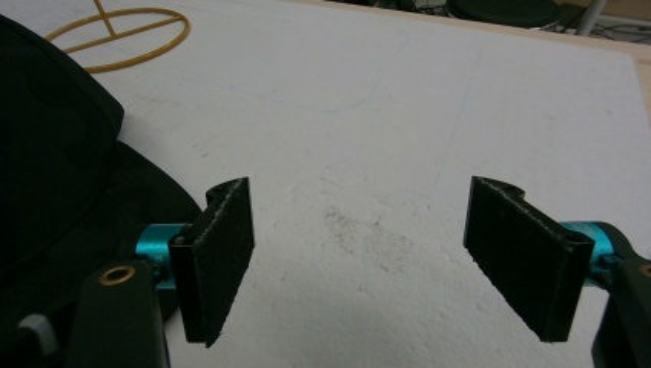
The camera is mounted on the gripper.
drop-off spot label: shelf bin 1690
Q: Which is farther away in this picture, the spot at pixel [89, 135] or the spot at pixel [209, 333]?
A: the spot at pixel [89, 135]
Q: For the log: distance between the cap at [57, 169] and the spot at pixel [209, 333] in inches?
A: 7.0in
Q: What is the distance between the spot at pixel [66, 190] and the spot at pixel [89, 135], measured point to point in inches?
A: 1.5in
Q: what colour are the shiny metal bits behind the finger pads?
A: they're a teal blue colour.
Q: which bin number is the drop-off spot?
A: shelf bin 1690
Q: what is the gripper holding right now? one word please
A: nothing
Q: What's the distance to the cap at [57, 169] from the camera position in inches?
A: 7.4in
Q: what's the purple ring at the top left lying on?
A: the ring's yellow, on a white surface
